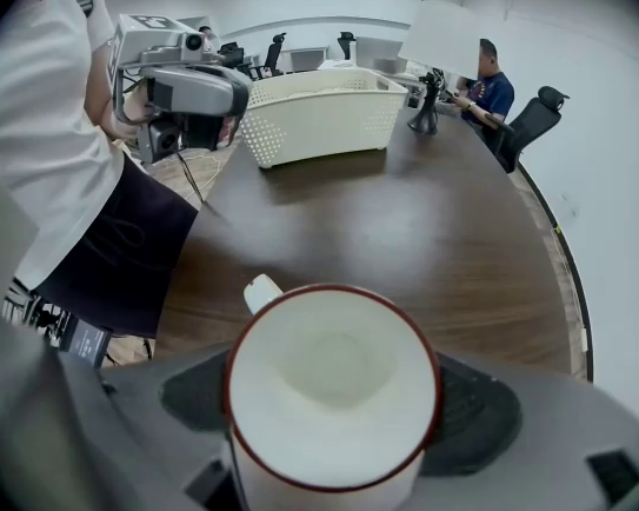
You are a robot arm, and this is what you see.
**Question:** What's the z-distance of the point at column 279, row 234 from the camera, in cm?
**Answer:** 29.0 centimeters

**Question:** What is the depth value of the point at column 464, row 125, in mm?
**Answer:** 458 millimeters

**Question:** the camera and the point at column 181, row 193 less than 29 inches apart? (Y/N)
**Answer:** N

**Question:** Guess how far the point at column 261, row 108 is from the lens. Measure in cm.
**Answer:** 26.0 centimeters

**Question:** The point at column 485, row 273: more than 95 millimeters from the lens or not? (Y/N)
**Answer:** Y

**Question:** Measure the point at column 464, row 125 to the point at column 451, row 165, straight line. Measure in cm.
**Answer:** 37.2 centimeters

